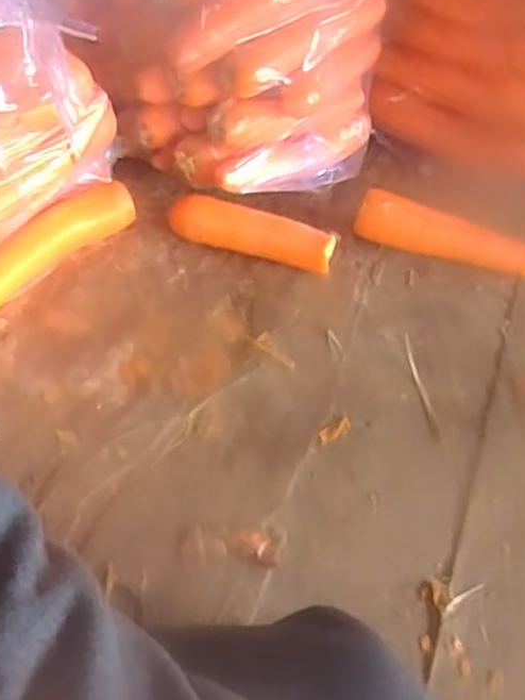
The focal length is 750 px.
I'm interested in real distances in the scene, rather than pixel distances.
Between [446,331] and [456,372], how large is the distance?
0.152 ft

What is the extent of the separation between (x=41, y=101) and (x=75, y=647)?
407 mm

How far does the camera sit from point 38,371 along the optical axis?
0.617 metres

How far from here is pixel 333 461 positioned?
0.586 metres

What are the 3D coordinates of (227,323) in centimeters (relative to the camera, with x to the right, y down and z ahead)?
(-3.1, -2.3, 66.8)

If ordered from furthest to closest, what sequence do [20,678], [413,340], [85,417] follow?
[413,340]
[85,417]
[20,678]

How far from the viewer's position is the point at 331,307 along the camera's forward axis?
685mm

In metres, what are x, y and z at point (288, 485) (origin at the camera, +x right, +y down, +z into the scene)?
(0.019, 0.100, 0.565)

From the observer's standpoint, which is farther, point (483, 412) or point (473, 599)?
point (483, 412)

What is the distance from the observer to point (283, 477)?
22.45 inches

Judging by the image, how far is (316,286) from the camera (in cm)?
70.4

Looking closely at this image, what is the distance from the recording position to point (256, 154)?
72.0 cm

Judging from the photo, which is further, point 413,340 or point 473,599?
point 413,340

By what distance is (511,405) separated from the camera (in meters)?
0.633

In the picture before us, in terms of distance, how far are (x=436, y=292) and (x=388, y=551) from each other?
0.263 metres

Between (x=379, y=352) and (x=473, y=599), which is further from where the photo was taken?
(x=379, y=352)

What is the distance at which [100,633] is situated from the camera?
0.886ft

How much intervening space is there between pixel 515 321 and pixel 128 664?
1.711ft

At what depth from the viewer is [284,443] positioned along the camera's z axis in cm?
58.9

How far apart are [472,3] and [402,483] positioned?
0.506 meters

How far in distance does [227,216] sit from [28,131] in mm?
218

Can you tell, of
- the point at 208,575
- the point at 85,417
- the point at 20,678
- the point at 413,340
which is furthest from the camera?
the point at 413,340

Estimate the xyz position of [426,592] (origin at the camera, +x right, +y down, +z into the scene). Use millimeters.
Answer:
(110, 162, 527)
